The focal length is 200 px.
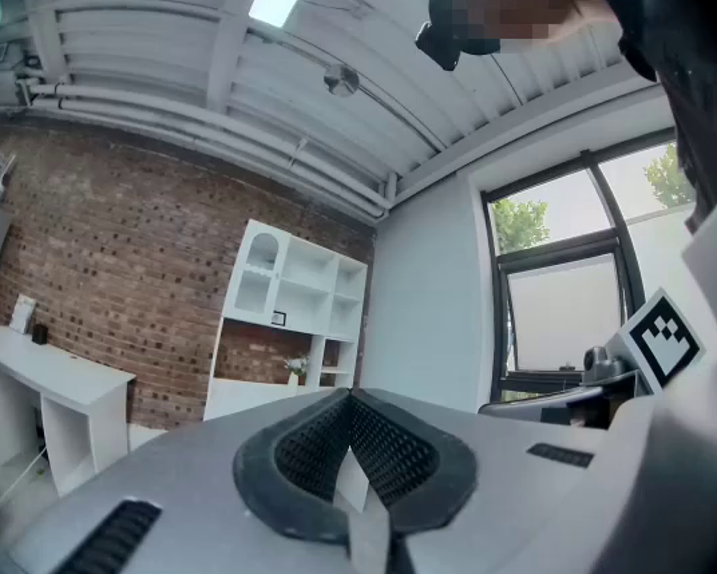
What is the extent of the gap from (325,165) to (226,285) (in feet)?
3.907

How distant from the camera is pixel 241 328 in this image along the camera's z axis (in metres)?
1.315

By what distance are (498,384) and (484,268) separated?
0.802m

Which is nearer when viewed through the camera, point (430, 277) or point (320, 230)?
point (430, 277)

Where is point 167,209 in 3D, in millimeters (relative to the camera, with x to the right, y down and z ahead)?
(-1386, -576, 1076)

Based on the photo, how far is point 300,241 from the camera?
1.401 meters

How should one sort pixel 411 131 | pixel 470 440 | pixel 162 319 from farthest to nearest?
pixel 411 131 > pixel 162 319 > pixel 470 440

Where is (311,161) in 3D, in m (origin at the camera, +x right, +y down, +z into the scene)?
(-0.356, -0.972, 1.388)

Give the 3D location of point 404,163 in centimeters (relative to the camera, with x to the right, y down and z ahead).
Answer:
(45.6, -118.8, 176.9)

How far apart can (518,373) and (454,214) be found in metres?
1.282

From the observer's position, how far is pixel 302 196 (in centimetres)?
179.8

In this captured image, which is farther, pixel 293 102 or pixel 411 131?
pixel 411 131

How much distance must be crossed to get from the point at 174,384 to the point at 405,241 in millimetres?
2194

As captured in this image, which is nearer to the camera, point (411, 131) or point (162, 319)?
point (162, 319)

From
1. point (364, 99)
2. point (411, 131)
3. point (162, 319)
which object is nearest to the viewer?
point (162, 319)

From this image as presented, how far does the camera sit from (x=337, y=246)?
6.367 feet

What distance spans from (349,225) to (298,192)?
61.7 cm

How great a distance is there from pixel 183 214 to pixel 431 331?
204.0 cm

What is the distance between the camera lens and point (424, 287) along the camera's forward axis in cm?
159.7

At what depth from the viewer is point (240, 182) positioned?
1444 mm

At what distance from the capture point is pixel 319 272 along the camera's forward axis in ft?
5.571

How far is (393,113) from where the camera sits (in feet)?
4.285

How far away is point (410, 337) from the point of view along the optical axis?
1575mm
